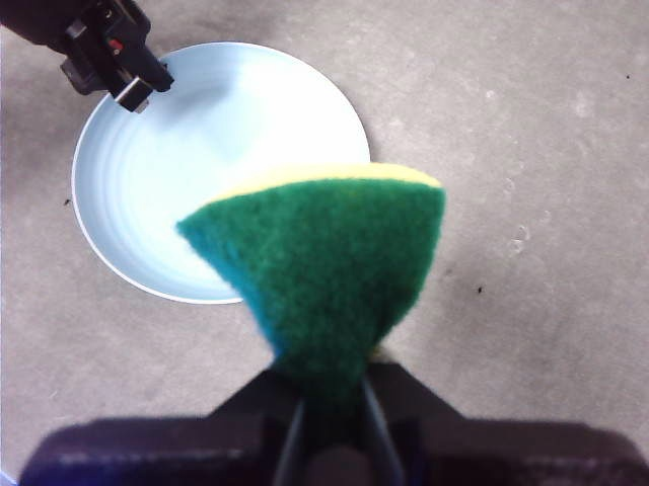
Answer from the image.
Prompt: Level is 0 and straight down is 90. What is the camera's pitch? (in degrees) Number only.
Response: 70

